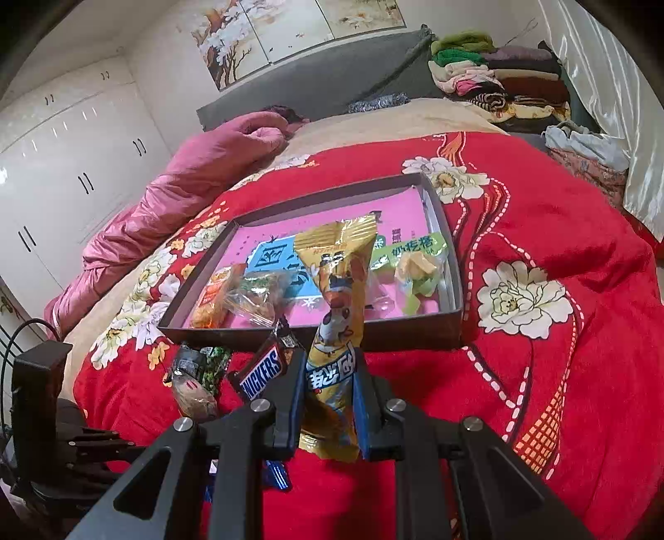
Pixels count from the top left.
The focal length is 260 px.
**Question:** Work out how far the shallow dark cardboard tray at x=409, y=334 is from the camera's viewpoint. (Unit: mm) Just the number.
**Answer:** 154

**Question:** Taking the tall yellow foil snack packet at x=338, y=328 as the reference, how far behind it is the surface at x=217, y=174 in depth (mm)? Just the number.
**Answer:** 643

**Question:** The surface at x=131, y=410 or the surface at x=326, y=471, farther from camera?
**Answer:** surface at x=131, y=410

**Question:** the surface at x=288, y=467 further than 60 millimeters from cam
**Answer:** yes

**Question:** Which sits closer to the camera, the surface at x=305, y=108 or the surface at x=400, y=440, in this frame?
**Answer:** surface at x=400, y=440

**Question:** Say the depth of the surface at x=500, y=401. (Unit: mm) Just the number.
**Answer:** 111

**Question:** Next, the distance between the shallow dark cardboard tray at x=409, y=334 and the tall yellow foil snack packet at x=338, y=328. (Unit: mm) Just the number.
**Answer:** 75

